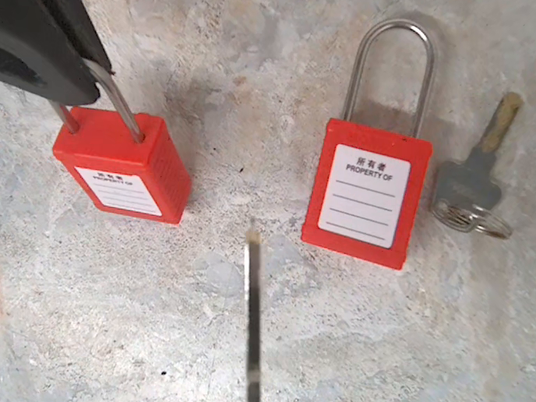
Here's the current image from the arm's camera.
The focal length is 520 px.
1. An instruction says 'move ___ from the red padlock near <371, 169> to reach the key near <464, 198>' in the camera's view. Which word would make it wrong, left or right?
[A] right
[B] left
B
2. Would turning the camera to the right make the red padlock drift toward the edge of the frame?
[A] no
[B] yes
A
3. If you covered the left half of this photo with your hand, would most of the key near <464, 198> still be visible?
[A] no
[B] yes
B
